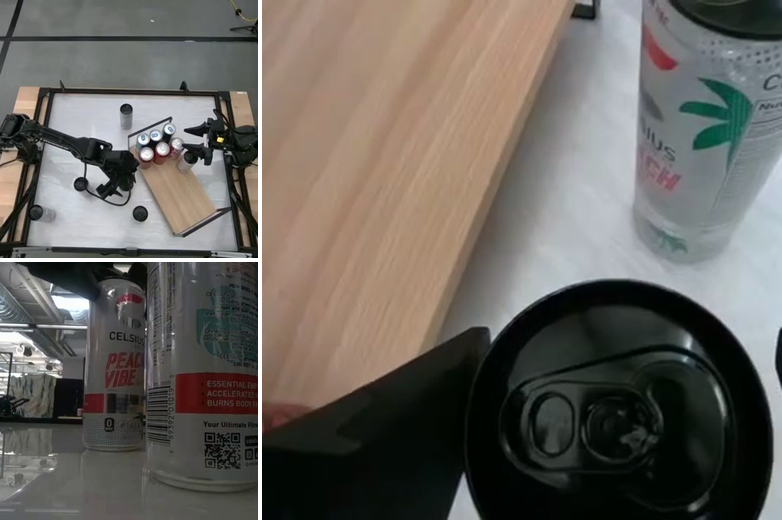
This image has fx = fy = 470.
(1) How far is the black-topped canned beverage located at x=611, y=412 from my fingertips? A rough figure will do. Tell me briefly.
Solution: 26 millimetres, roughly.
